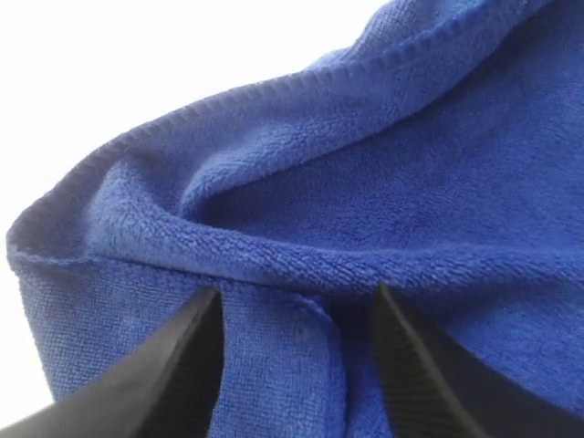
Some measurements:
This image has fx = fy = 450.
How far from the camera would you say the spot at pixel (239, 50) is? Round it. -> about 19 centimeters
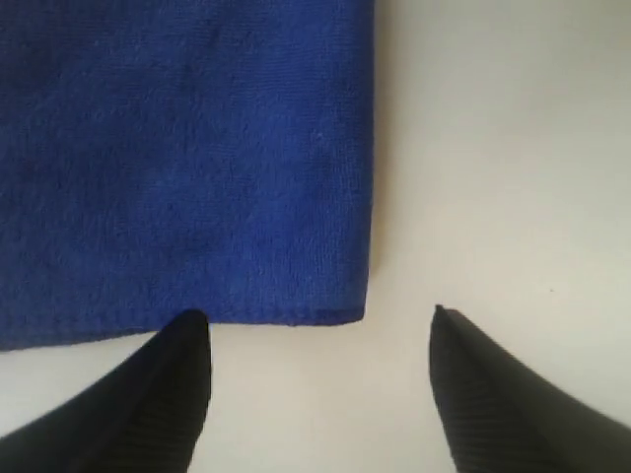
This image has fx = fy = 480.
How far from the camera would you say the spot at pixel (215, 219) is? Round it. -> about 17 centimeters
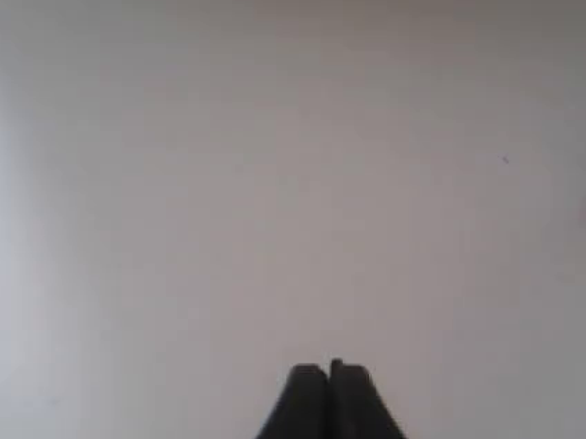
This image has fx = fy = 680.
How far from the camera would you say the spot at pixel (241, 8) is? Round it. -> about 59 centimeters
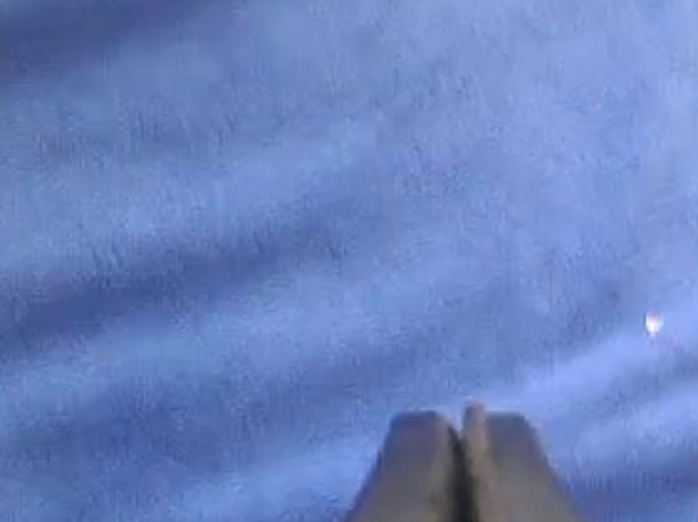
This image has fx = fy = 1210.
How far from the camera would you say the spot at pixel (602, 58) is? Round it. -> about 26 centimeters
